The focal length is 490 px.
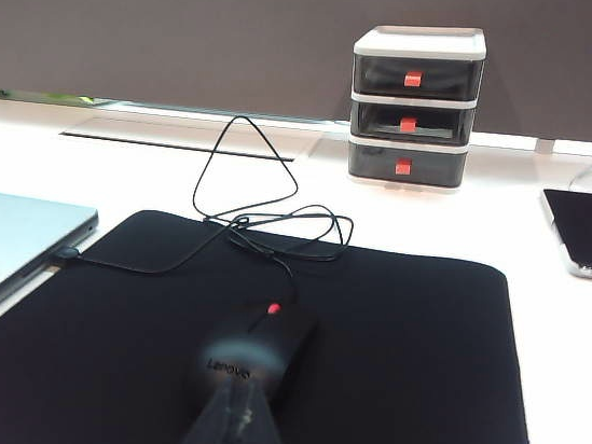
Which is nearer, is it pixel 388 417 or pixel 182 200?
pixel 388 417

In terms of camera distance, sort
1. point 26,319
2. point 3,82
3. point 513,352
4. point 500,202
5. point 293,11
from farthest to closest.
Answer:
point 3,82, point 293,11, point 500,202, point 26,319, point 513,352

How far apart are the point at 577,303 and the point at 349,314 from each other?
176 mm

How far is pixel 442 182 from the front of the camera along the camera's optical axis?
1.795 feet

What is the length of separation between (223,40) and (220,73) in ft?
0.166

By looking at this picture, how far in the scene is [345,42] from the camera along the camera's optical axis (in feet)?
2.175

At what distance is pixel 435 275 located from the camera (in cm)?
40.4

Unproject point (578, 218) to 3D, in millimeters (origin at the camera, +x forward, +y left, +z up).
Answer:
(476, -270, 4)

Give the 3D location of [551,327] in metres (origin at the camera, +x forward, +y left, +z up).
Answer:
(0.357, -0.182, -0.075)

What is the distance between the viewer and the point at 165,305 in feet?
1.207

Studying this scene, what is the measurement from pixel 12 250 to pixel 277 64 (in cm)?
44.5

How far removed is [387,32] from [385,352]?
0.407 m

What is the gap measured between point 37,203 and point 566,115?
0.625 metres

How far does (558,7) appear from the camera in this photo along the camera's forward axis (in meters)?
0.570

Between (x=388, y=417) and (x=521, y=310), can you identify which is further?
(x=521, y=310)

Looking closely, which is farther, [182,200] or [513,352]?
[182,200]

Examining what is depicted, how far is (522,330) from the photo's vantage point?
354 mm

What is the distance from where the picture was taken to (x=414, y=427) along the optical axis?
0.907 ft

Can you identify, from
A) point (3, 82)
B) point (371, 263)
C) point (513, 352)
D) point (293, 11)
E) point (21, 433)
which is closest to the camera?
point (21, 433)

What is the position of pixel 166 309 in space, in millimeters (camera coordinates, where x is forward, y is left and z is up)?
(364, 96, -65)

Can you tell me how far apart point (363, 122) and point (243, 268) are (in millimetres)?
235

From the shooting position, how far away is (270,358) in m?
0.288

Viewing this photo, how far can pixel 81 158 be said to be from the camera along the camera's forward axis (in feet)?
2.098
